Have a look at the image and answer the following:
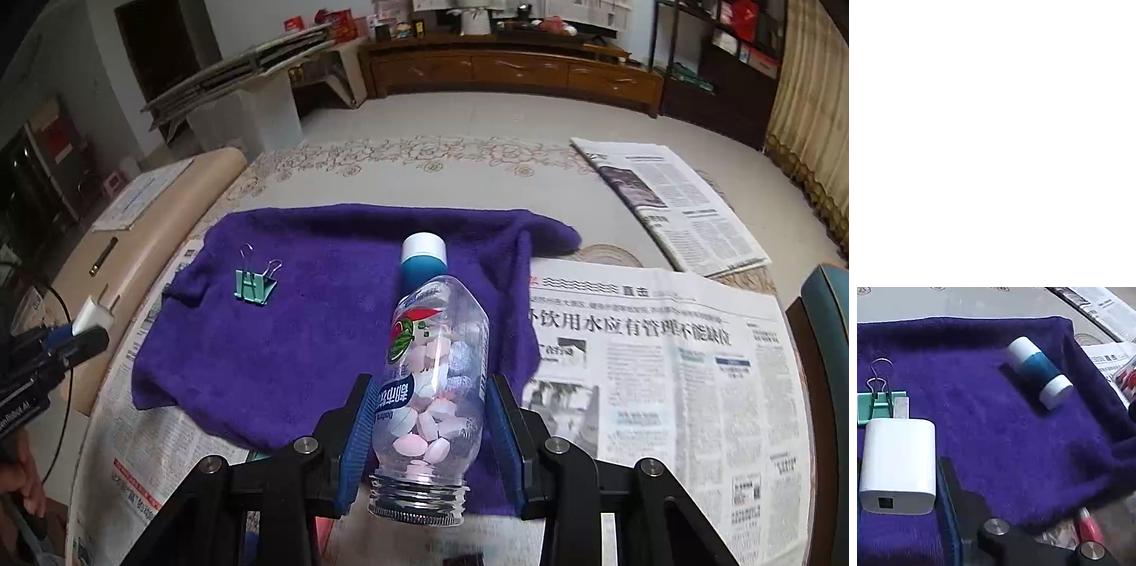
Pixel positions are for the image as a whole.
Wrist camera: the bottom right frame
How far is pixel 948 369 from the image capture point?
0.318 m

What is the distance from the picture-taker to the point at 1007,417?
306 mm

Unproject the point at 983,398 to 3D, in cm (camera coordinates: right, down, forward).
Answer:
(-1.3, -2.7, 31.0)

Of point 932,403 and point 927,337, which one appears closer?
point 932,403

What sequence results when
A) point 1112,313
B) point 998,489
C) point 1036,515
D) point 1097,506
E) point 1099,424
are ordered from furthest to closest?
1. point 1112,313
2. point 1099,424
3. point 1097,506
4. point 998,489
5. point 1036,515

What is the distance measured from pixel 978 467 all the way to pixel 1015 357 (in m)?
0.128

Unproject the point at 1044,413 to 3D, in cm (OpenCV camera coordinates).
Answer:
(4.9, -1.2, 32.7)

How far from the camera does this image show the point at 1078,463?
0.304m

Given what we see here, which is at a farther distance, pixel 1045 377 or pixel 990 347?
pixel 990 347

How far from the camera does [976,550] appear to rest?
0.077 m

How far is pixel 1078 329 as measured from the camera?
477 millimetres

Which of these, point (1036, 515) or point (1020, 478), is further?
point (1020, 478)

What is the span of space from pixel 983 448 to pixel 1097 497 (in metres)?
0.108

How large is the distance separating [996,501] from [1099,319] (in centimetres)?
39.0

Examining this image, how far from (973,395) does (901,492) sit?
21.6cm

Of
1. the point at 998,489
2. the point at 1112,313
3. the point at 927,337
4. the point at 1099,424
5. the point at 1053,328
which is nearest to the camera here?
the point at 998,489

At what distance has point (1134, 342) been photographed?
523mm

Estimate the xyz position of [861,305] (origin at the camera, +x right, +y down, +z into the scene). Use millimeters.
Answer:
(-160, -149, 348)

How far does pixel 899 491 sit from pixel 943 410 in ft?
0.624

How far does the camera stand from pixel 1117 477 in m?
0.269

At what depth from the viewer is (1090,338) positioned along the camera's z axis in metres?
0.473

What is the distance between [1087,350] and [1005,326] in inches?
6.01

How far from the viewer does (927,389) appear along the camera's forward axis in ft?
0.959
